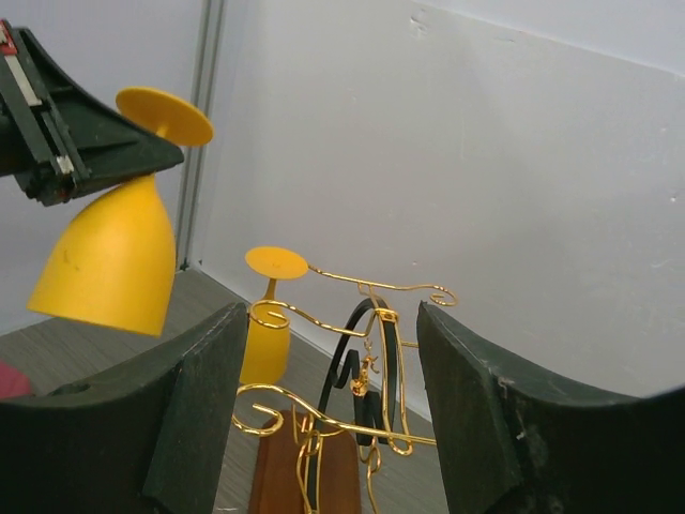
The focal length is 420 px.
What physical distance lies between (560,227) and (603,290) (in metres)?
0.099

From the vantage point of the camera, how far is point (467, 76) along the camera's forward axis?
1.862 feet

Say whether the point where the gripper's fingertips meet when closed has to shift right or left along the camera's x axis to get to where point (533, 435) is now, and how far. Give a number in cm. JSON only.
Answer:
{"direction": "right", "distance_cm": 3.2}

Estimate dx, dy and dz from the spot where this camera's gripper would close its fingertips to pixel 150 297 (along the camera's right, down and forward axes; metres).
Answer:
(-0.122, 0.006, 0.131)

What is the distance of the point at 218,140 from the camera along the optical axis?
815 mm

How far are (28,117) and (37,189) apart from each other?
0.049m

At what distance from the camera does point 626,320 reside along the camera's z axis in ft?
1.784

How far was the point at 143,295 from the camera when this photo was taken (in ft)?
0.900

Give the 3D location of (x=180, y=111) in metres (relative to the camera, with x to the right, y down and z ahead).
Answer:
(-0.118, -0.113, 0.314)

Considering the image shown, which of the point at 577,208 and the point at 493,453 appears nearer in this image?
the point at 493,453

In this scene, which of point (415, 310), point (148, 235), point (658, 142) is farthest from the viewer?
point (415, 310)

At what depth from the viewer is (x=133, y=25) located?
637 millimetres

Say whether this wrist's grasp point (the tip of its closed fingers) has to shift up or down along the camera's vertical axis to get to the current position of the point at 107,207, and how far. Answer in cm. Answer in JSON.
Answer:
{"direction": "up", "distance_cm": 5.4}

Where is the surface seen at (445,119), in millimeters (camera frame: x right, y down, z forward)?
(155, -202, 595)

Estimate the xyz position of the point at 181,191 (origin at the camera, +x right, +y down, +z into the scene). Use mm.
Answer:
(-319, -145, 862)

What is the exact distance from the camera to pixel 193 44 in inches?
28.90

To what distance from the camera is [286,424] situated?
602 mm

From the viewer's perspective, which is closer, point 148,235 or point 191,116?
point 148,235

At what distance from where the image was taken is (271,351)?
1.737ft

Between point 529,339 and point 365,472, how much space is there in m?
0.303

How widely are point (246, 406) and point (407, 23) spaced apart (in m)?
0.601

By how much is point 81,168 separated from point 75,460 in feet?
0.846

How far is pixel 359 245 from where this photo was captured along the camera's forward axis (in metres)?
0.719

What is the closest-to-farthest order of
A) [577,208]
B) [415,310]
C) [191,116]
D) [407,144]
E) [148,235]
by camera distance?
1. [148,235]
2. [191,116]
3. [577,208]
4. [407,144]
5. [415,310]

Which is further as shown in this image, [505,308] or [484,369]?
[505,308]

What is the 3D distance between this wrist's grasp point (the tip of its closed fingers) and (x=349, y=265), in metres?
0.589

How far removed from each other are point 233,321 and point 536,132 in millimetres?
538
